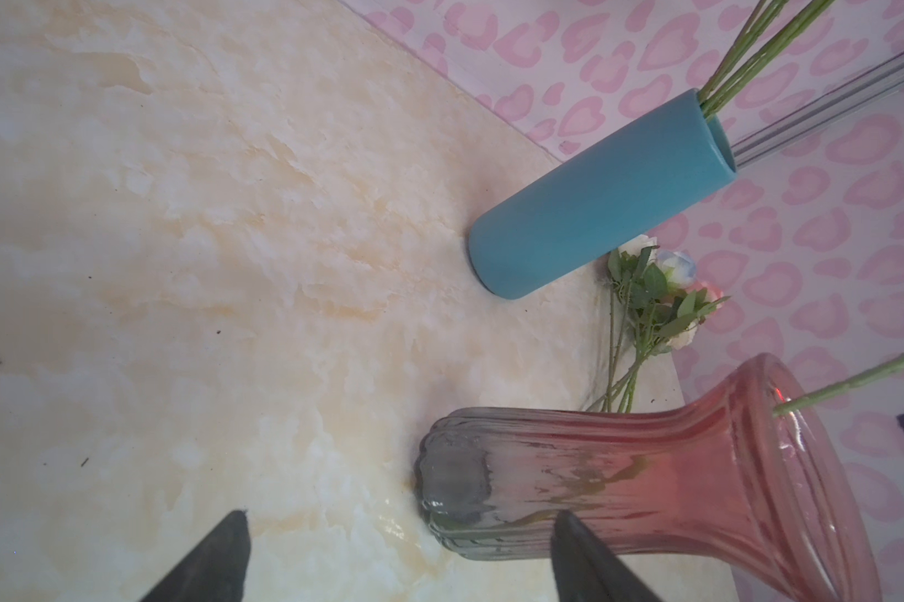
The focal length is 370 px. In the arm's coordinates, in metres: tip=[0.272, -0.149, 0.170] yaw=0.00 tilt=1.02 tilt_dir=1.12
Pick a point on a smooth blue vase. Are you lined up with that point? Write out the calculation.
Smooth blue vase: at (662, 163)
Going straight down, the gripper lands at: (230, 513)
Offset right in the image ≈ 0.219 m
Offset up in the image ≈ 0.215 m
Image right, in the arm's axes = (cos(yaw), sin(yaw)) = (cos(0.00), sin(0.00)) = (1.000, 0.000)
Image up, in the arm's axes = (-sin(yaw), cos(yaw)) = (0.000, 1.000)
Move = offset right * image right + offset up * image up = 0.219 * (1.000, 0.000) + 0.215 * (0.000, 1.000) = (0.219, 0.215) m
New position = tip + move = (0.272, -0.149) + (0.219, 0.215) = (0.491, 0.066) m
Distance to move = sqrt(0.219^2 + 0.215^2) = 0.307 m
Lined up (within 0.02 m)? 0.307 >= 0.02, so no
